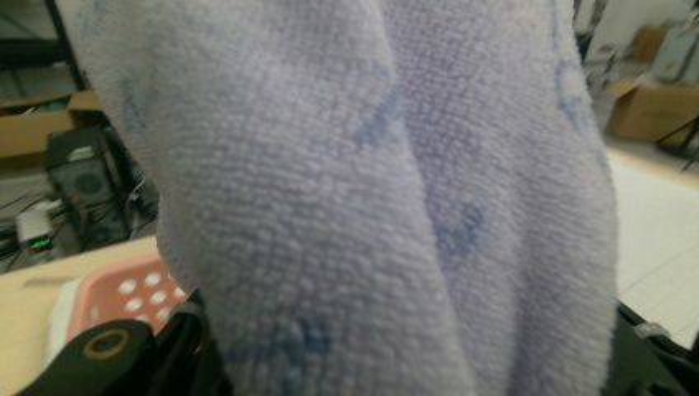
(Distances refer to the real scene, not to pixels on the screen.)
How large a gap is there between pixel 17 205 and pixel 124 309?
77.67 inches

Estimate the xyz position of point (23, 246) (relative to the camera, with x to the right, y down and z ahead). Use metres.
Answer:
(-1.111, 0.165, 1.211)

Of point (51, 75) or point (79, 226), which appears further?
point (51, 75)

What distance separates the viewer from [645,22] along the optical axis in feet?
11.51

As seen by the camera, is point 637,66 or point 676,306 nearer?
point 676,306

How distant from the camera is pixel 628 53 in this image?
12.008 feet

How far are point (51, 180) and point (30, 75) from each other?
1187mm

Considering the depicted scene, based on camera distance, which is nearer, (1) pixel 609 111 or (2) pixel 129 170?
(2) pixel 129 170

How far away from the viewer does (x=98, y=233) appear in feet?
4.40

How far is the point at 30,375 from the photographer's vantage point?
263mm

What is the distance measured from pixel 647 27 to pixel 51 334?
489.7 centimetres

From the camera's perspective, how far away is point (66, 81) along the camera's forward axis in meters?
2.03

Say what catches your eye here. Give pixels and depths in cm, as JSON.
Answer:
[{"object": "pink basket", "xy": [124, 289], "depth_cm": 23.6}]

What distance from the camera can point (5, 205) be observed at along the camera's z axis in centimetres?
164.2

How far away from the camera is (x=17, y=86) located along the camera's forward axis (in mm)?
1974

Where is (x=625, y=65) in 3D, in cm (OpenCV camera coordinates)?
(291.0, -140.2, 374.3)

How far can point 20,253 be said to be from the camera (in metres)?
1.21

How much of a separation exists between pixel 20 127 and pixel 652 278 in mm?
2574
